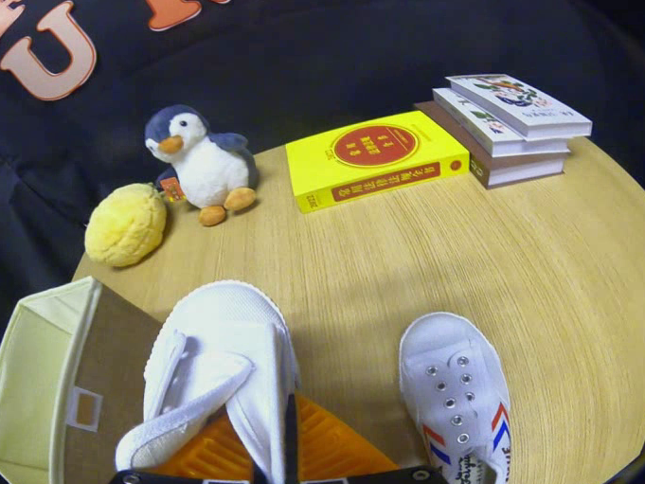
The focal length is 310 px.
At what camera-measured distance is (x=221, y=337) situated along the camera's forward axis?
0.136 meters

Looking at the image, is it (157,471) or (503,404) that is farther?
(503,404)

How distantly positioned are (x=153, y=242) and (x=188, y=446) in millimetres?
474

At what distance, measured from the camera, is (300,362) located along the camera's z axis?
11.59 inches

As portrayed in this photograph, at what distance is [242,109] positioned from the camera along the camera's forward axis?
60.3cm

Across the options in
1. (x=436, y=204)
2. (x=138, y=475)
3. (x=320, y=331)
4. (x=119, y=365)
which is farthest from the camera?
(x=436, y=204)

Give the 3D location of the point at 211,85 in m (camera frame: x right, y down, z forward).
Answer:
(-0.214, -0.385, 0.549)

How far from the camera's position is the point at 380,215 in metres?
0.405

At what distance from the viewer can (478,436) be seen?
6.28 inches

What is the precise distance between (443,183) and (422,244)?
0.128 metres

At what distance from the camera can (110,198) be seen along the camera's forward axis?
43.9cm

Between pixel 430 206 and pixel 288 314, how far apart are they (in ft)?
0.786

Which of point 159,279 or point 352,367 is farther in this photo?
point 159,279

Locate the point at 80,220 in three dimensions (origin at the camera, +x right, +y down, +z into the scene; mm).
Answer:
(-790, -107, 803)

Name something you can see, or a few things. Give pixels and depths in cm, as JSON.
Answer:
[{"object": "yellow plush ball", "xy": [126, 224], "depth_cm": 42.6}, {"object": "storage box", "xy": [31, 393], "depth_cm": 20.4}, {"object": "penguin toy", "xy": [203, 164], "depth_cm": 43.7}, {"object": "white shoe", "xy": [226, 335], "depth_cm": 13.7}, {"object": "yellow book", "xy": [372, 160], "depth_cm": 42.9}]

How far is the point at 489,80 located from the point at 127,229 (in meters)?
0.727

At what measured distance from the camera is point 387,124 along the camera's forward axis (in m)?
0.494

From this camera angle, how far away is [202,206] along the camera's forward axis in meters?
0.474
